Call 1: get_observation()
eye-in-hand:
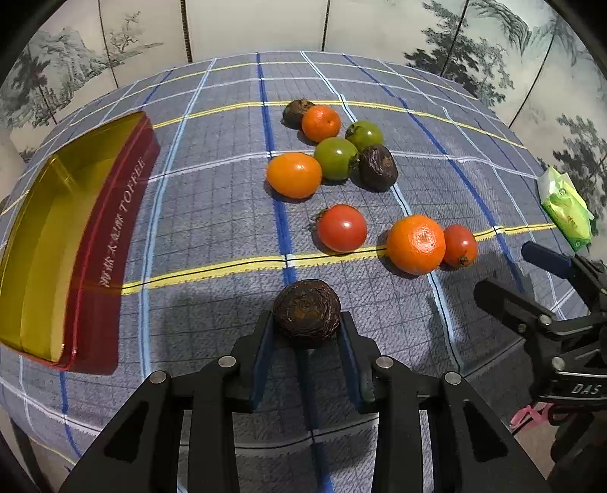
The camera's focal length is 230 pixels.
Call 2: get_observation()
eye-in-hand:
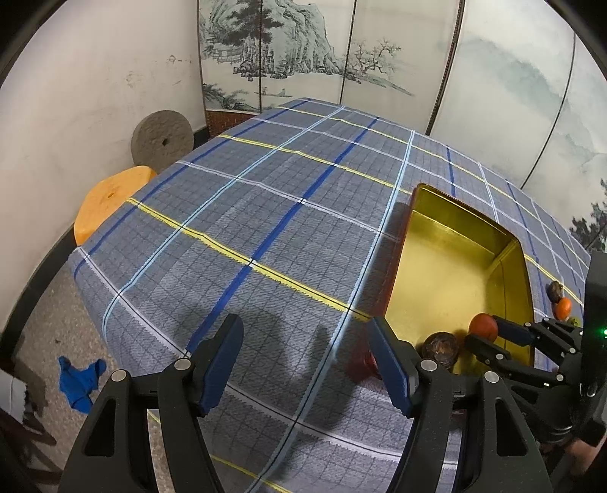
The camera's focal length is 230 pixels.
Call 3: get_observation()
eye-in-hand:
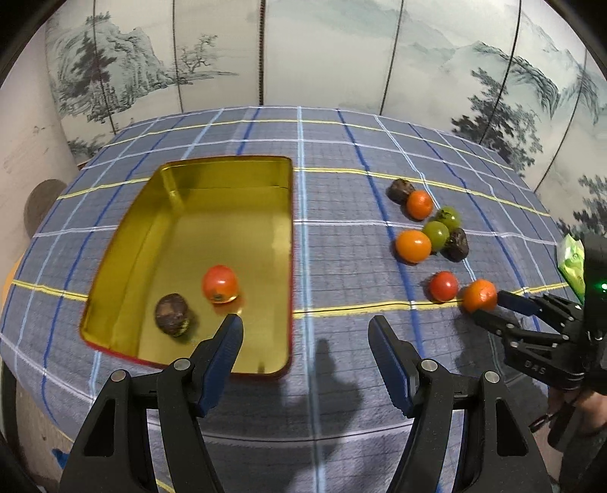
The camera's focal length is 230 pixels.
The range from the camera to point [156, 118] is 0.497 metres.
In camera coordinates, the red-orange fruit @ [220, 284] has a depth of 0.175 metres.
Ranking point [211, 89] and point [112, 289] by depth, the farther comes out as point [211, 89].
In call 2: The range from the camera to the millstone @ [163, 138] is 1.135 metres.
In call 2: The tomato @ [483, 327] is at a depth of 0.160 metres.
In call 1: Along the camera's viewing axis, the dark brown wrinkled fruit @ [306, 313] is 0.108 metres out.
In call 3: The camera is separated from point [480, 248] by 0.260 metres.
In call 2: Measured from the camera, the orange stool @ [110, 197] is 0.506 metres away.
